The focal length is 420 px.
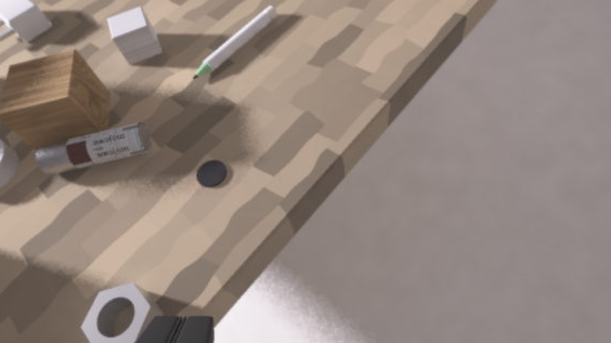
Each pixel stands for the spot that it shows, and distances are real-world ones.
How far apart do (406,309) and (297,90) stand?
0.637 metres

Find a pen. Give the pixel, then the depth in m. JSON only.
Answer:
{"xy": [236, 41], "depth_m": 0.331}

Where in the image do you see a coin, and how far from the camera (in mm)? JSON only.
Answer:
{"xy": [211, 173], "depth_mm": 276}

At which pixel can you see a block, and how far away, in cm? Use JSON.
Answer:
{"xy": [53, 100], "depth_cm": 26.5}

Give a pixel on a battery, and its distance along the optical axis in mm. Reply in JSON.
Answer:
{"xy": [93, 148], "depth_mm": 279}

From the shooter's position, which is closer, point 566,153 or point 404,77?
point 404,77

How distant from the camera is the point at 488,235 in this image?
86.8 centimetres

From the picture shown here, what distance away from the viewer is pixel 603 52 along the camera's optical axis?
42.46 inches

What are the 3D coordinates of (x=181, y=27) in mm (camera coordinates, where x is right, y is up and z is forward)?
(-109, 127, 364)

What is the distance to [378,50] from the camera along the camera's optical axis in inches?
12.52

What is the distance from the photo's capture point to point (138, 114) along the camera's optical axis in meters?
0.316

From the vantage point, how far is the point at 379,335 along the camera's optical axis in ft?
2.609

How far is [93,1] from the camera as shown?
402 mm

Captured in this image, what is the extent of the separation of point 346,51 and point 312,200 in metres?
0.127

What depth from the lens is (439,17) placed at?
1.076ft

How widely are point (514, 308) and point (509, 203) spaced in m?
0.224

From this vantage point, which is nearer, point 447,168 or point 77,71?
point 77,71

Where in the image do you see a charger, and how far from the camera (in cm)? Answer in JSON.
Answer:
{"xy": [18, 17], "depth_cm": 36.3}

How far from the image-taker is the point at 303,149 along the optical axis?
0.914 feet

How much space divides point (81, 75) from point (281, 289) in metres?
0.663

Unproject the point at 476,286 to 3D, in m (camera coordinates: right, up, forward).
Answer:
(0.335, -0.225, 0.819)

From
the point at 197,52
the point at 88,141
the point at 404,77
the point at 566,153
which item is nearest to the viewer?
the point at 88,141

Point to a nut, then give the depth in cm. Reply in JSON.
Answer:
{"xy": [108, 314], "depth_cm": 22.9}
